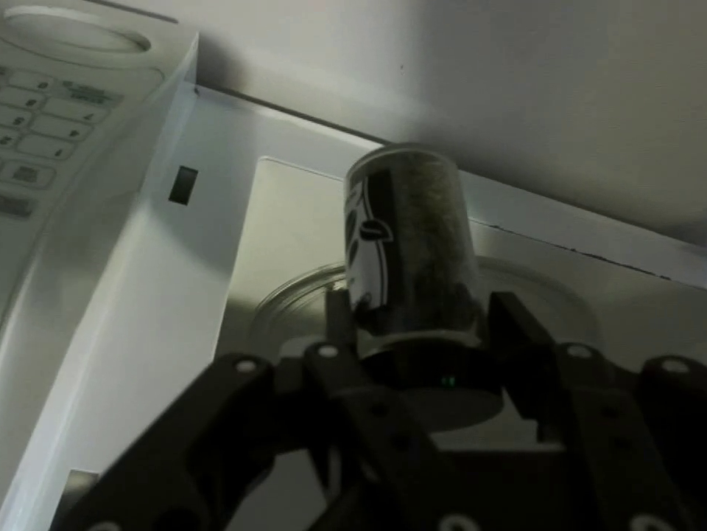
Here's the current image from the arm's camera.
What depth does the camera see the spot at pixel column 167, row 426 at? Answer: 3.8 inches
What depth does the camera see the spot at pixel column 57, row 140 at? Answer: 8.0 inches
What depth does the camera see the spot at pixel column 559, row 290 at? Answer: 15.0 inches
